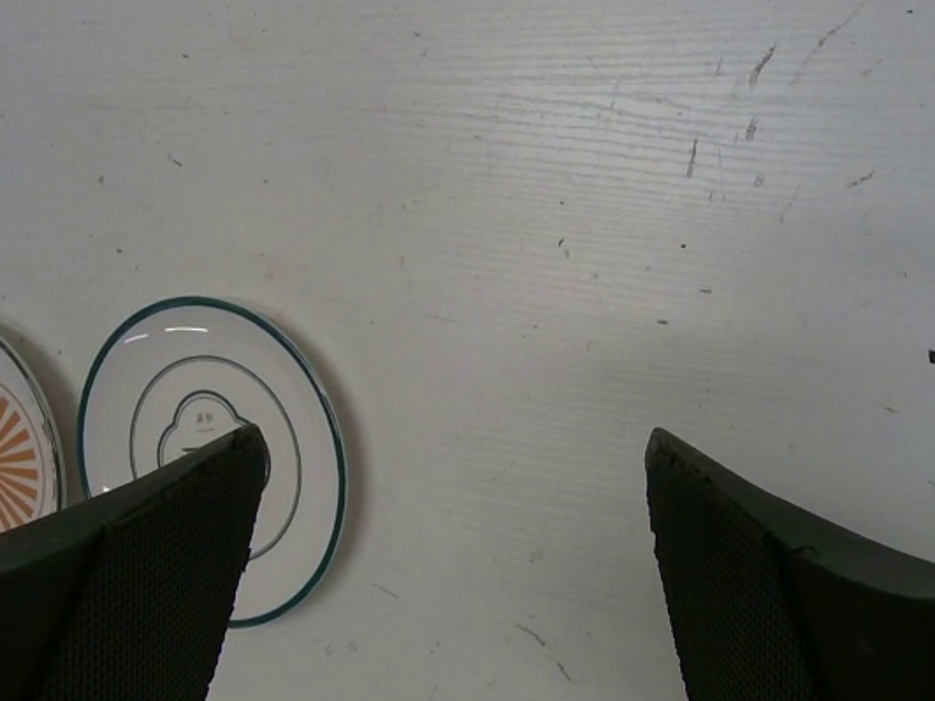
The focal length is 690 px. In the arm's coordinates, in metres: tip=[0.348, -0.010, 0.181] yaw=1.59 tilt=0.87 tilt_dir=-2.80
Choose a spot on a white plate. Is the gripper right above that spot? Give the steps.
White plate: at (183, 375)
Where the gripper would land: (602, 377)
Gap right in the picture ≈ -0.239 m
Gap up in the picture ≈ -0.007 m
Picture right, in the arm's axes = (cos(yaw), sin(yaw)) = (cos(1.59), sin(1.59)) = (-0.019, 1.000)
Picture up, in the arm's axes = (-sin(yaw), cos(yaw)) = (-1.000, -0.019)
Move = gap right * picture right + gap up * picture up = -0.239 * (-0.019, 1.000) + (-0.007) * (-1.000, -0.019) = (0.012, -0.239) m
Target = tip + move = (0.348, -0.010) + (0.012, -0.239) = (0.360, -0.249) m
Length of the move = sqrt(0.012^2 + (-0.239)^2) = 0.239 m
Lined up (within 0.02 m)? 0.239 >= 0.02, so no
